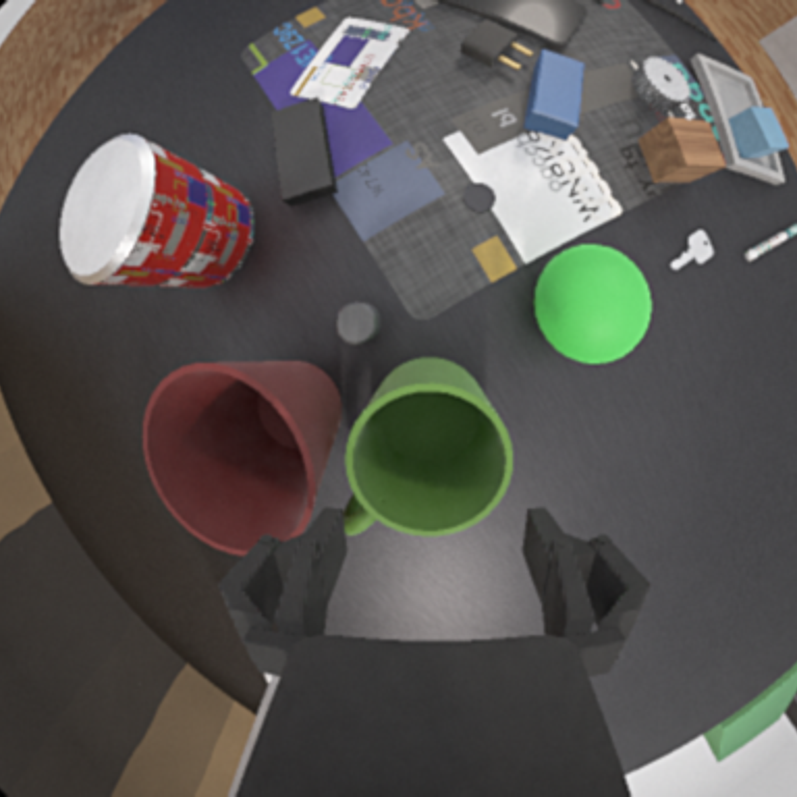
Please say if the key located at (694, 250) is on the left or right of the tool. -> To line up with the key located at (694, 250), the gripper must shift right.
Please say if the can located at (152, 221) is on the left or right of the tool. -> To line up with the can located at (152, 221), the gripper must shift left.
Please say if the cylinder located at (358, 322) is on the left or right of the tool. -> To line up with the cylinder located at (358, 322), the gripper must shift left.
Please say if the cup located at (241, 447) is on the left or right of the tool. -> To line up with the cup located at (241, 447), the gripper must shift left.
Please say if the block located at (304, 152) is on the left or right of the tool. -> To line up with the block located at (304, 152), the gripper must shift left.
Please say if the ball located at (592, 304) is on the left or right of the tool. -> To line up with the ball located at (592, 304), the gripper must shift right.
